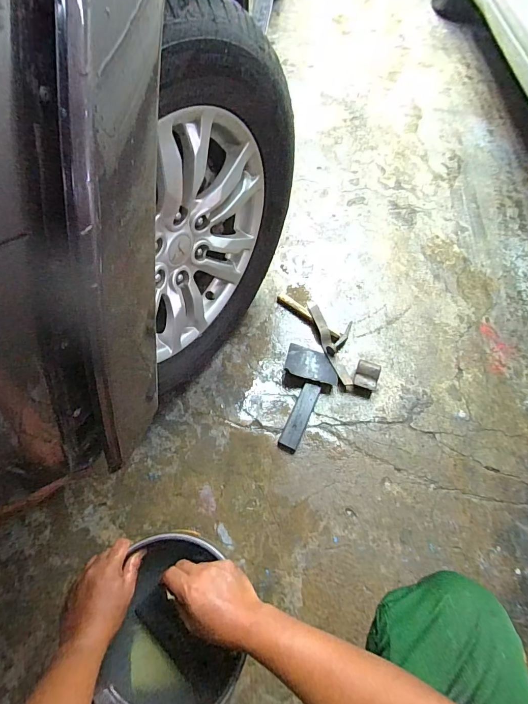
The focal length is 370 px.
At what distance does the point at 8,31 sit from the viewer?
0.567 ft

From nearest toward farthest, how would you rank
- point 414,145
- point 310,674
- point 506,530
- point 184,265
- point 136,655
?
point 310,674
point 136,655
point 184,265
point 506,530
point 414,145

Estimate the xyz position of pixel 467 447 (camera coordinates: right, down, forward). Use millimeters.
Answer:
(487, 227, 902)

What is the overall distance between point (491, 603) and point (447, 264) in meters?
0.986

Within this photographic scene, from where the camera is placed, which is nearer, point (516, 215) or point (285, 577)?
point (285, 577)

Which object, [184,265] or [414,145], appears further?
[414,145]

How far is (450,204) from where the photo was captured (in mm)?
1354

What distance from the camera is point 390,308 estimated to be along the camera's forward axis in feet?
3.565

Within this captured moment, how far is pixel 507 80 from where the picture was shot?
188.2cm

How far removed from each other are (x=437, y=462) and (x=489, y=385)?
0.271 metres

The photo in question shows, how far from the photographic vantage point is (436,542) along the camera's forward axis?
31.66 inches

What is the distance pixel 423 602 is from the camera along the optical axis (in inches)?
19.73

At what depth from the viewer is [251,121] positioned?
631mm

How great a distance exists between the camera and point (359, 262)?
3.888 ft

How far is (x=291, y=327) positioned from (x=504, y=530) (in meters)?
0.672

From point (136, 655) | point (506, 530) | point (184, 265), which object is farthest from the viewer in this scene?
point (506, 530)

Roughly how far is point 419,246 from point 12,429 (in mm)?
1277

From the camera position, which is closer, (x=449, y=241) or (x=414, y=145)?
(x=449, y=241)

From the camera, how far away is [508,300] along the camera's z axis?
1.139m

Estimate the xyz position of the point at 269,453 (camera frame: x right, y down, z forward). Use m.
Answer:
(0.014, 0.237, 0.879)

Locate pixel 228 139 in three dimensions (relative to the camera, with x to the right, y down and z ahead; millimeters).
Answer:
(-63, -381, 640)

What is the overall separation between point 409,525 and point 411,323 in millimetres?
531

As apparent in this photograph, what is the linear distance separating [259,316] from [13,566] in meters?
0.794
